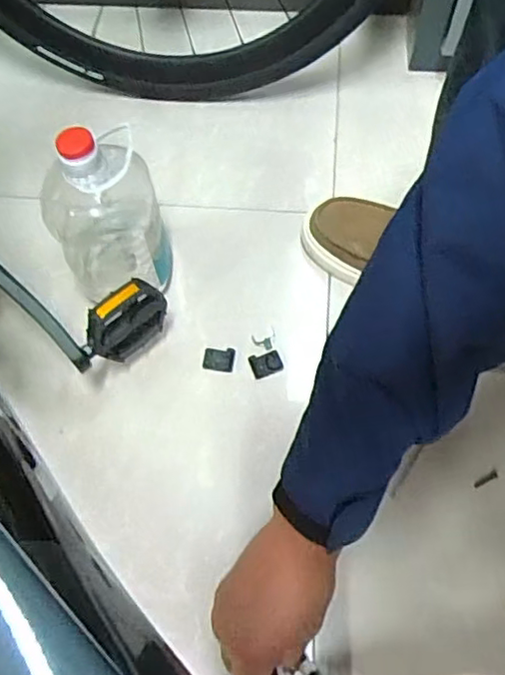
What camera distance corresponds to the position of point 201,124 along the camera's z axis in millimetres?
872

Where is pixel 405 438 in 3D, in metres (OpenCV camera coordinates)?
(0.101, 0.067, 0.413)

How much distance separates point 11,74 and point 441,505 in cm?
82.4

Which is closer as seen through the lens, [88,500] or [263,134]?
[88,500]

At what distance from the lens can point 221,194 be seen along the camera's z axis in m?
0.820

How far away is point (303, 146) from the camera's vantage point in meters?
0.861

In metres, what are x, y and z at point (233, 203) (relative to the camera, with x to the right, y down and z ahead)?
(-0.026, -0.178, 0.818)

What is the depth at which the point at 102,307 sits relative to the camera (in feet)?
2.069

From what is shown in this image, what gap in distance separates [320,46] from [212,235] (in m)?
0.295

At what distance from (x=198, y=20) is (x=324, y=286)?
0.509m

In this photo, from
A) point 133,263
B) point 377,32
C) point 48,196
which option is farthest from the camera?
point 377,32

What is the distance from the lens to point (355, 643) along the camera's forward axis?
1.984 feet

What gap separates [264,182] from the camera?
2.737ft

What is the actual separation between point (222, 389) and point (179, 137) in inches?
14.65

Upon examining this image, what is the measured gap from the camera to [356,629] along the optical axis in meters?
0.603

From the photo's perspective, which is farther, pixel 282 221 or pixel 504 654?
pixel 282 221

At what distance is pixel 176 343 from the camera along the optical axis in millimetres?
733

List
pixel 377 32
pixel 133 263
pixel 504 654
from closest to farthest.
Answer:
1. pixel 504 654
2. pixel 133 263
3. pixel 377 32

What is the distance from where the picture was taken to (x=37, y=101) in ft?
2.971

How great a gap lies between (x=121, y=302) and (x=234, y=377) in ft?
0.536

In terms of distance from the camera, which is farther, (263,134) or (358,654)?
(263,134)

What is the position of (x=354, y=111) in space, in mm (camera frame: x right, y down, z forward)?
(148, -326, 885)

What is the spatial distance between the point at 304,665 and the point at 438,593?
168 millimetres
